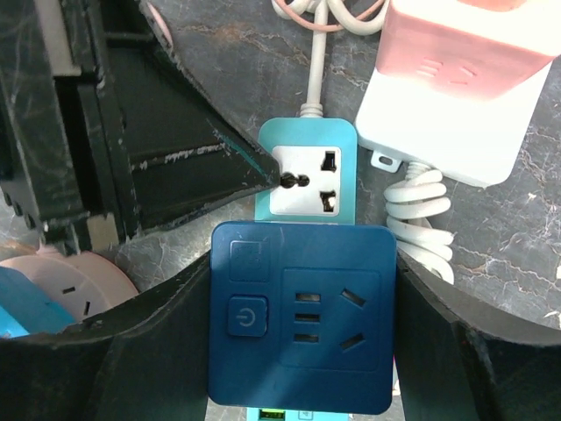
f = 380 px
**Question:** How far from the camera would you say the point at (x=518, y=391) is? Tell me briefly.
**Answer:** The range from the camera to the point at (x=518, y=391) is 0.053m.

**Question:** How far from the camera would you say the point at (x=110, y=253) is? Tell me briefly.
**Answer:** The range from the camera to the point at (x=110, y=253) is 0.233m.

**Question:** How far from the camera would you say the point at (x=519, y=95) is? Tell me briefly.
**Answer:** The range from the camera to the point at (x=519, y=95) is 0.169m.

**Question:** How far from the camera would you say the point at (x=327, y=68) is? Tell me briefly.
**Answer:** The range from the camera to the point at (x=327, y=68) is 0.212m.

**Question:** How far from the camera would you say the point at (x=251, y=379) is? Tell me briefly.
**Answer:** The range from the camera to the point at (x=251, y=379) is 0.116m.

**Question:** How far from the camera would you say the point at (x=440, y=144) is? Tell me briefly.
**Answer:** The range from the camera to the point at (x=440, y=144) is 0.175m.

